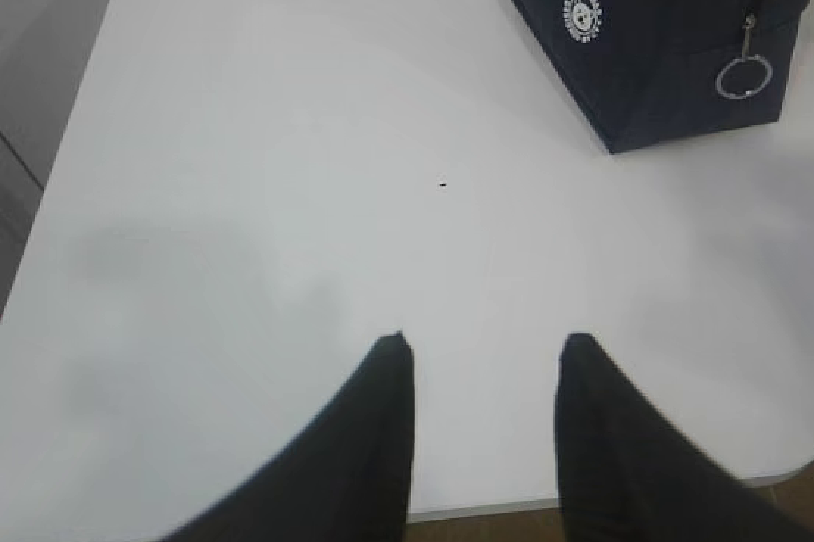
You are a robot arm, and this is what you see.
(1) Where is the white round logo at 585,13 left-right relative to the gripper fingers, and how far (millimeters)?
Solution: Right: 66 mm.
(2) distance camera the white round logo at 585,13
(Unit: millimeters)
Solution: 448 mm.
